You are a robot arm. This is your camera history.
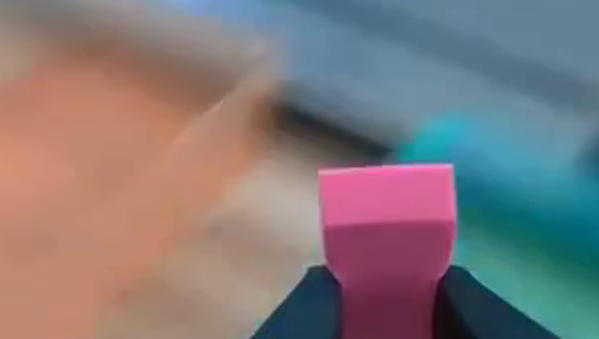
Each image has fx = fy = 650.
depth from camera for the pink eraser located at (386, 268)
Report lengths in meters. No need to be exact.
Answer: About 0.10 meters
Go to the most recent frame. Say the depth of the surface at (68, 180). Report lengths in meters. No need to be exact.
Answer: About 0.37 meters
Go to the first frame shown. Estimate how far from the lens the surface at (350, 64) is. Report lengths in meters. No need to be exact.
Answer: About 1.76 meters
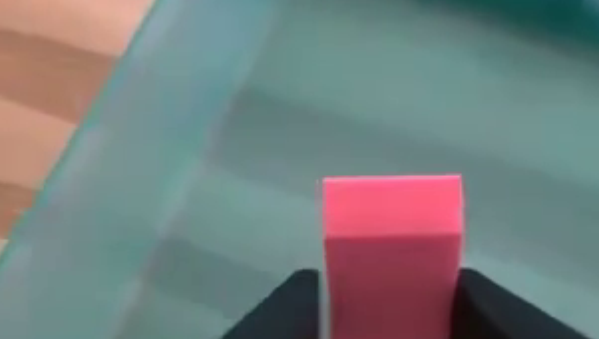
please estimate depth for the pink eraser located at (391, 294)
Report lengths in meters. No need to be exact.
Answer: About 0.10 meters
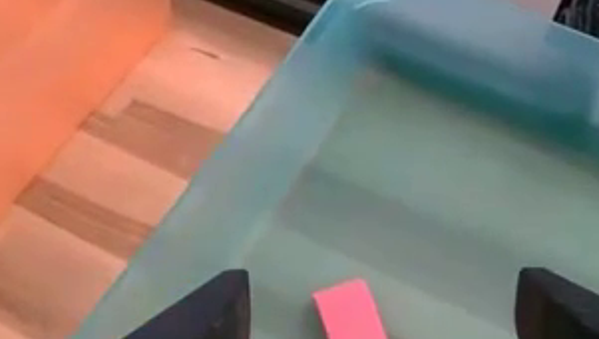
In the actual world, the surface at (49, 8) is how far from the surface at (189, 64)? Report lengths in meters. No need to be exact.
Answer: About 0.08 meters
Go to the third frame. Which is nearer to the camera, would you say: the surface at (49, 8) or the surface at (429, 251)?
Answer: The surface at (429, 251)
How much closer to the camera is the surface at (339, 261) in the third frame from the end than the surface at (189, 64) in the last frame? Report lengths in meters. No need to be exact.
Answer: 0.22 meters
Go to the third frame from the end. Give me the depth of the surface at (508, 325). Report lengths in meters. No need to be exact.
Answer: About 0.08 meters
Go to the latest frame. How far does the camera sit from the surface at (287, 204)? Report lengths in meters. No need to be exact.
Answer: About 0.28 meters
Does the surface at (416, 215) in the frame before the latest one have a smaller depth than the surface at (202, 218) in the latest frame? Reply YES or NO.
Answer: YES
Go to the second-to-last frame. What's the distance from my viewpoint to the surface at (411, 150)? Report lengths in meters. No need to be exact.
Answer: About 0.22 meters
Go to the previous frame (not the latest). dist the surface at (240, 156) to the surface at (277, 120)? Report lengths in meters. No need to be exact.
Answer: About 0.02 meters
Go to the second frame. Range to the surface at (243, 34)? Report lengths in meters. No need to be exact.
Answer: About 0.23 meters
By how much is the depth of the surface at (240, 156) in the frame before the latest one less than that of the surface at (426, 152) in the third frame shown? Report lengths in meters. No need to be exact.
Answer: 0.07 meters
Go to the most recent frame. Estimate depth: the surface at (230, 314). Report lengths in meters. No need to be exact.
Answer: About 0.09 meters
